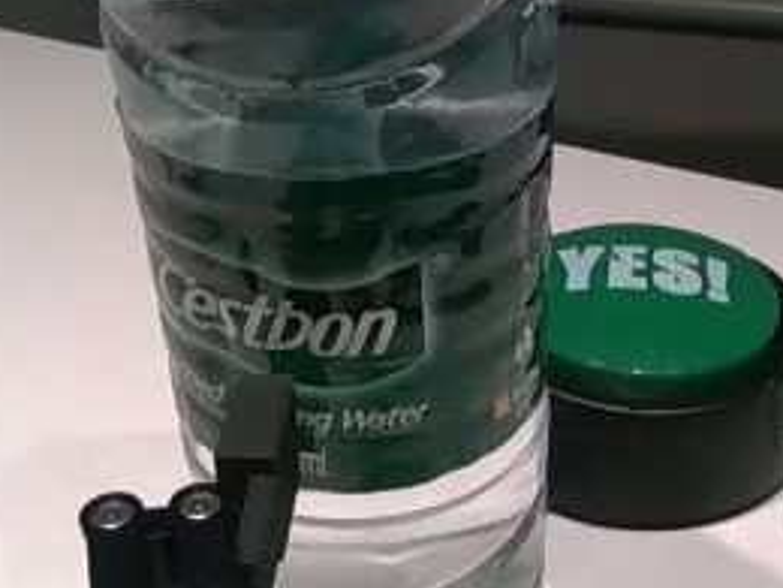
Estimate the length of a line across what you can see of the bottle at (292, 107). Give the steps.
Actual span ≈ 5.9 cm
Edge pixels: (115, 107), (549, 107)
Span in the image = 549 - 115 = 434 px
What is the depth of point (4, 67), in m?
0.488
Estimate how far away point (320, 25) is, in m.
0.143
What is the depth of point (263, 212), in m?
0.153
